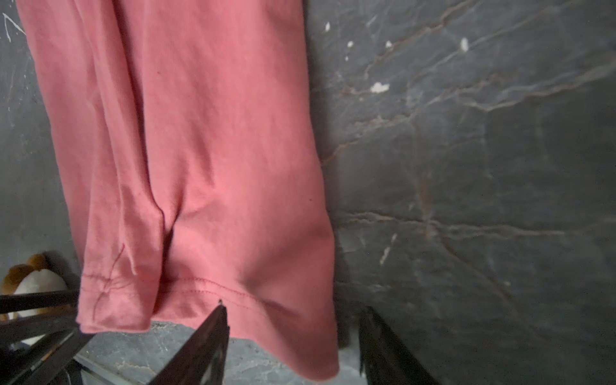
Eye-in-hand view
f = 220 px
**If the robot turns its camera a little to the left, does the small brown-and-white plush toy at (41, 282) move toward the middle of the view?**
yes

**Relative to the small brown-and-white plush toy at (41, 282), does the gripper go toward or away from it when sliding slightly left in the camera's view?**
toward

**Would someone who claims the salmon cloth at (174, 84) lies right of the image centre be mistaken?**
yes

